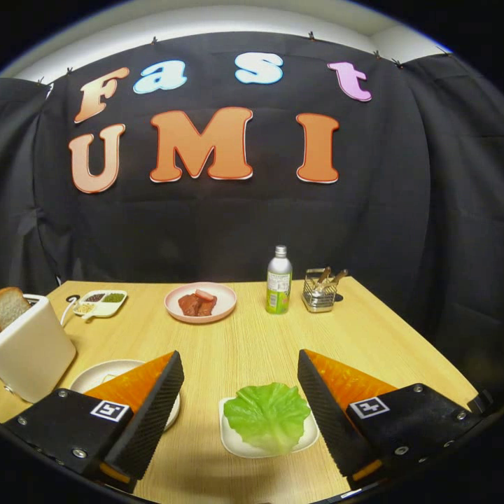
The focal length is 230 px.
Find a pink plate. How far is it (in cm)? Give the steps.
Pixel: (174, 304)
Opposite edges: (164, 302), (236, 302)
Size in the image = 236 - 164 = 72 px
Physical size ≈ 20.7 cm
Depth = focal length × physical size / size in the image = 230 × 20.7 / 72 = 66.1 cm
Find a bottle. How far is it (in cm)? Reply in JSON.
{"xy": [279, 281], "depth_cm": 55.3}
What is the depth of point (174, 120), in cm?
66.3
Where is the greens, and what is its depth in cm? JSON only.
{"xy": [268, 416], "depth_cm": 27.1}
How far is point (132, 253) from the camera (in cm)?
89.5
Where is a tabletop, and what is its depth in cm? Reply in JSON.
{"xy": [234, 342], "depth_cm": 48.3}
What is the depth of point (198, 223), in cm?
83.1
